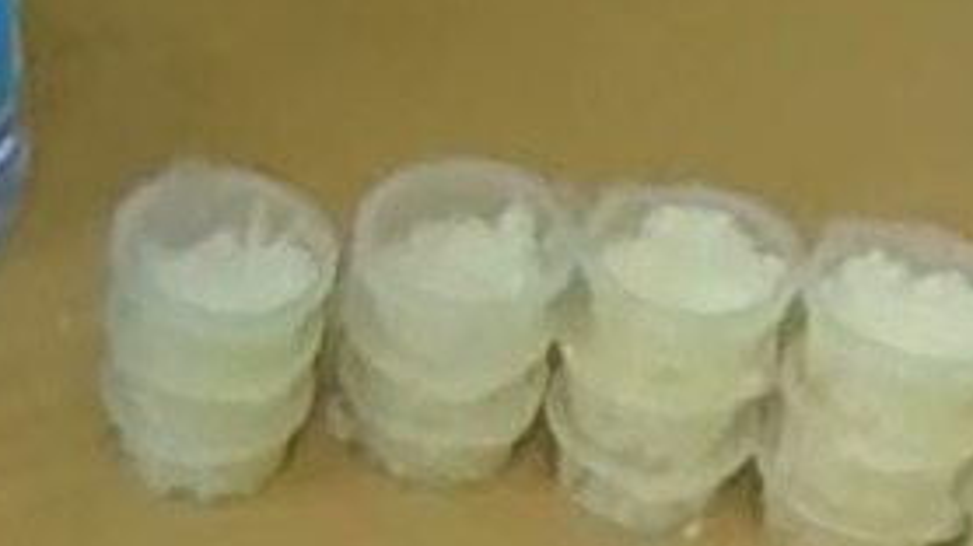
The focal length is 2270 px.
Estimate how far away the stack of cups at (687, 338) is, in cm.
55.2
